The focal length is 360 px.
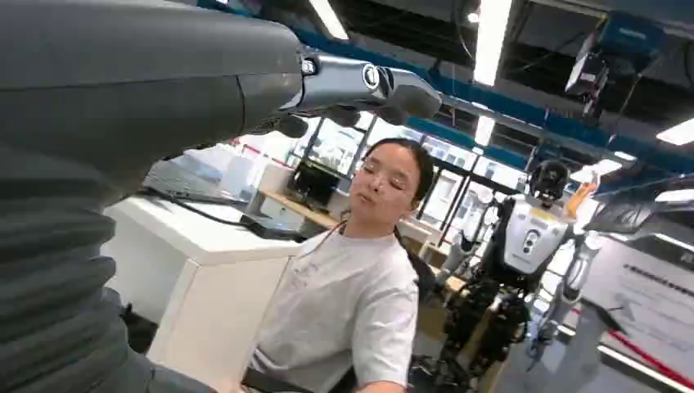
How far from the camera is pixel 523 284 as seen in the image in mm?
1794

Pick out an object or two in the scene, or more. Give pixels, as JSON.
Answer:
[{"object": "seated person", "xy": [352, 304]}]
